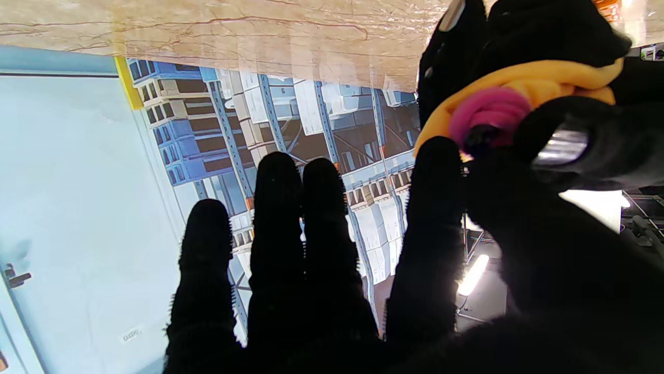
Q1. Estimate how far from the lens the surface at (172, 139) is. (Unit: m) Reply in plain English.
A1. The surface at (172, 139) has a depth from the camera of 0.393m.

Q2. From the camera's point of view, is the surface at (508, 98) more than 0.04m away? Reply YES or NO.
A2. YES

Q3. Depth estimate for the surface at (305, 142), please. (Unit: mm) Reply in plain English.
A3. From the viewpoint of this photo, the surface at (305, 142) is 586mm away.

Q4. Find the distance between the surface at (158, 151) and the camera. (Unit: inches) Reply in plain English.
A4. The depth of the surface at (158, 151) is 14.9in.

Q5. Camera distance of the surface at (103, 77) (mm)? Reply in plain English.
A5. The surface at (103, 77) is at a depth of 342mm.

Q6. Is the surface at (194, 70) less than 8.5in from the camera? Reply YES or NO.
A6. NO

